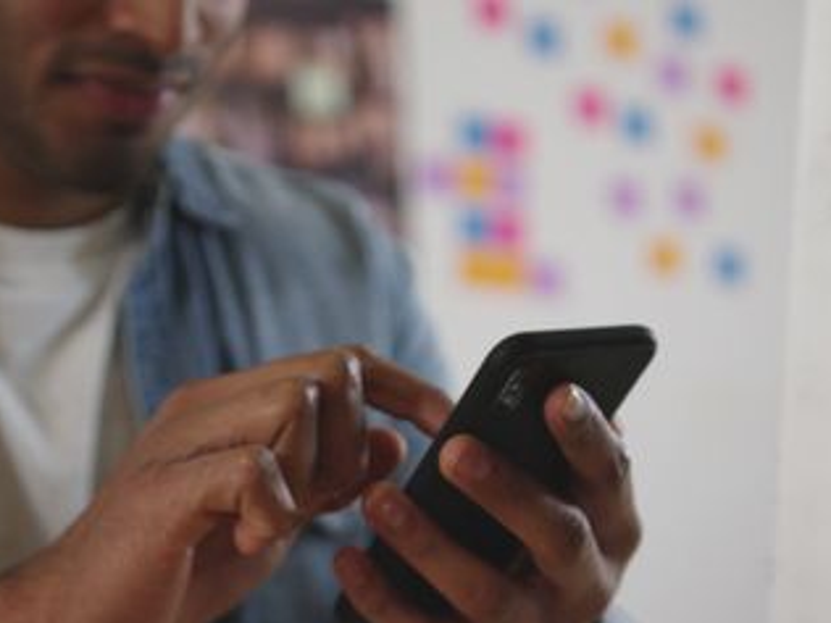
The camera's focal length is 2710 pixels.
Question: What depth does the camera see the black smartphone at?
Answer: 44 inches from the camera.

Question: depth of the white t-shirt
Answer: Somewhere near 61 inches.

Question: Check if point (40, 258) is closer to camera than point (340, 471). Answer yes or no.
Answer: No.

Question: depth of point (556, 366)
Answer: Roughly 43 inches.

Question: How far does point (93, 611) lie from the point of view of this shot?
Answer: It's 46 inches away.

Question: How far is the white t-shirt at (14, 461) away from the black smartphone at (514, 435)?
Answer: Approximately 20 inches.

